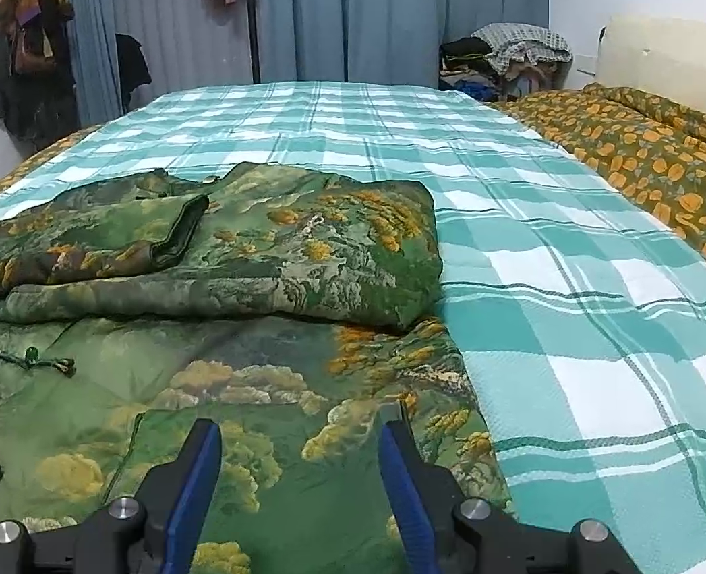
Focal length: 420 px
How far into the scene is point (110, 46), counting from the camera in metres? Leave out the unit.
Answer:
2.30
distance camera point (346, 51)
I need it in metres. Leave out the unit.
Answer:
2.43
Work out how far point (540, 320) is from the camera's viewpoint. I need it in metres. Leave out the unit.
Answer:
0.32
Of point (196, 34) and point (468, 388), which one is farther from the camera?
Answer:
point (196, 34)
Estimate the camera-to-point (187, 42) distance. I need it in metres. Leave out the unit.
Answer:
2.87
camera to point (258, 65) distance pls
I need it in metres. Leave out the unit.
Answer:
2.63
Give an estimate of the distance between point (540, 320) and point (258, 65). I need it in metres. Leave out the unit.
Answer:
2.94
